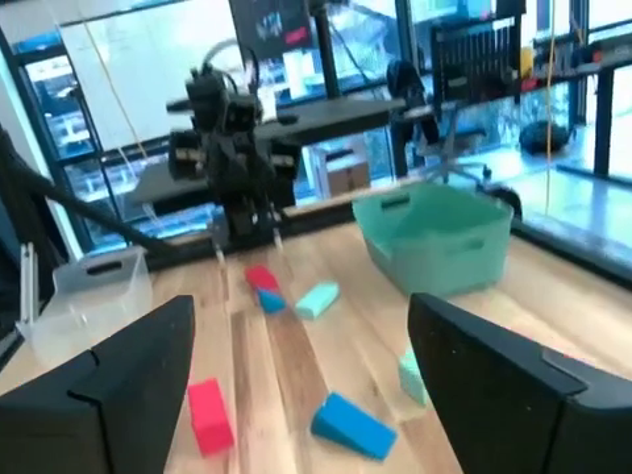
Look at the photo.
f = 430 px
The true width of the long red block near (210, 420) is 3.0 centimeters.
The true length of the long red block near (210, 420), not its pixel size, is 6.1 centimeters.
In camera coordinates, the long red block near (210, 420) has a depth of 35.6 centimeters.
